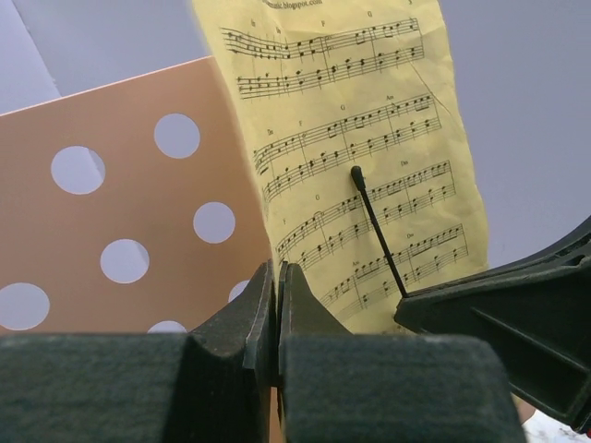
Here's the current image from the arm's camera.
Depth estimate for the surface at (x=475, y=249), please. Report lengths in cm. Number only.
23.3
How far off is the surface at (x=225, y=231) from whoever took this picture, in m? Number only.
0.173
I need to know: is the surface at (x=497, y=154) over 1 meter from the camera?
No
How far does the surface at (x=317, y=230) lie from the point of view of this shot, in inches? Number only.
6.8
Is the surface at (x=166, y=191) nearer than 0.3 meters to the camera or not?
Yes
